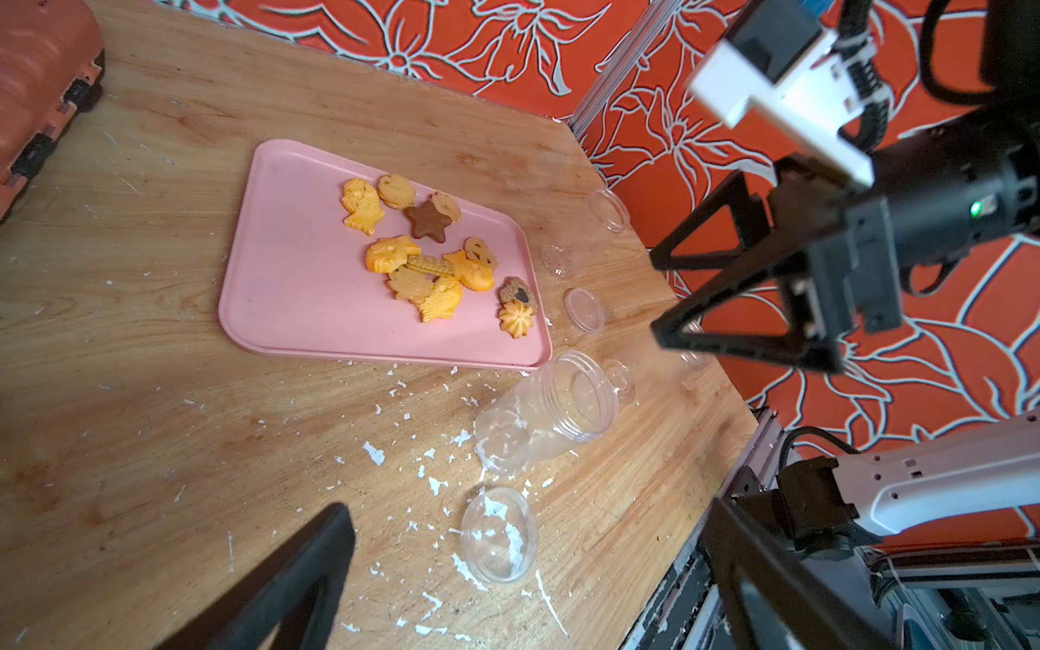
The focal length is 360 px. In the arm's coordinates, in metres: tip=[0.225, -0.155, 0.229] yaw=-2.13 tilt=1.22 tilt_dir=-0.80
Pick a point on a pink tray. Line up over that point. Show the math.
Pink tray: pixel (305, 303)
Spot straight below the gripper: (346, 587)
Error right in the image ≈ -0.088 m
Error up in the image ≈ 0.181 m
Image right, in the arm's axes = (cos(yaw), sin(yaw)) = (cos(-2.13), sin(-2.13)) = (-0.531, -0.848)
Image up, in the arm's axes = (-sin(yaw), cos(yaw)) = (0.848, -0.531)
Move = error right × image right + error up × image up = -0.088 × (-0.531, -0.848) + 0.181 × (0.848, -0.531) = (0.200, -0.021) m
Goal = tip + move = (0.225, -0.155) + (0.200, -0.021) = (0.425, -0.176) m
Distance to move = √(0.200² + (-0.021)²) = 0.201 m
Already lined up (within 0.02 m)? 0.201 ≥ 0.02, so no
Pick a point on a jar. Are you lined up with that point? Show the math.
Jar: pixel (558, 409)
Spot straight below the gripper: (346, 587)
Error right in the image ≈ 0.090 m
Error up in the image ≈ 0.092 m
Image right, in the arm's axes = (cos(yaw), sin(yaw)) = (cos(-2.13), sin(-2.13)) = (-0.531, -0.848)
Image up, in the arm's axes = (-sin(yaw), cos(yaw)) = (0.848, -0.531)
Move = error right × image right + error up × image up = 0.090 × (-0.531, -0.848) + 0.092 × (0.848, -0.531) = (0.030, -0.125) m
Goal = tip + move = (0.225, -0.155) + (0.030, -0.125) = (0.255, -0.280) m
Distance to move = √(0.030² + (-0.125)²) = 0.129 m
Lined up (within 0.02 m)? 0.129 ≥ 0.02, so no
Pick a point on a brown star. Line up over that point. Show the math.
Brown star: pixel (428, 220)
Spot straight below the gripper: (346, 587)
Error right in the image ≈ -0.011 m, after correcting for the viewing angle (in raw pixels, the point is right of the landing spot)
Error up in the image ≈ 0.317 m
Image right, in the arm's axes = (cos(yaw), sin(yaw)) = (cos(-2.13), sin(-2.13)) = (-0.531, -0.848)
Image up, in the arm's axes = (-sin(yaw), cos(yaw)) = (0.848, -0.531)
Move = error right × image right + error up × image up = -0.011 × (-0.531, -0.848) + 0.317 × (0.848, -0.531) = (0.275, -0.159) m
Goal = tip + move = (0.225, -0.155) + (0.275, -0.159) = (0.500, -0.314) m
Distance to move = √(0.275² + (-0.159)²) = 0.318 m
Already lined up (within 0.02 m)? 0.318 ≥ 0.02, so no
